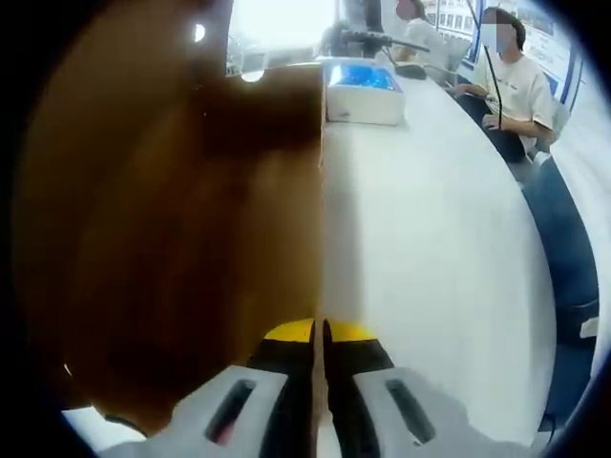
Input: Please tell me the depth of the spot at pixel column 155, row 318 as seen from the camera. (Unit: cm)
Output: Approx. 11.9 cm
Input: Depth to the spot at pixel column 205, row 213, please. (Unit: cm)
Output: Approx. 17.2 cm
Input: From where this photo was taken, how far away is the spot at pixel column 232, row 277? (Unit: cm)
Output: Approx. 14.2 cm
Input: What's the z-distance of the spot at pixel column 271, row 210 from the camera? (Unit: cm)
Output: Approx. 17.1 cm
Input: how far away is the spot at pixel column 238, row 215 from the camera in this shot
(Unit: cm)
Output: Approx. 17.0 cm
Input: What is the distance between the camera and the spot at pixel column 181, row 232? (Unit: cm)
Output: Approx. 16.1 cm
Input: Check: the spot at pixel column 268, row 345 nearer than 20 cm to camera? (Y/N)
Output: Y
